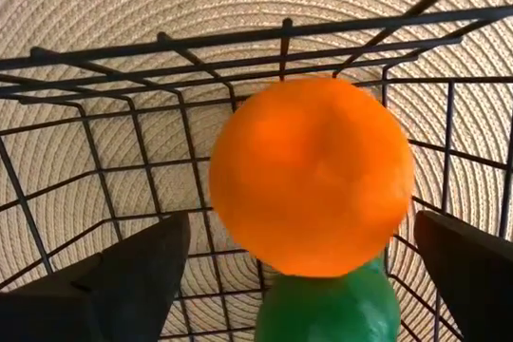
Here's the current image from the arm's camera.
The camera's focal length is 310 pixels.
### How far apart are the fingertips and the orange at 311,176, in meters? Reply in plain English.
The gap from the gripper tips to the orange at 311,176 is around 0.017 m.

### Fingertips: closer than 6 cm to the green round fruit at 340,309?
Yes.

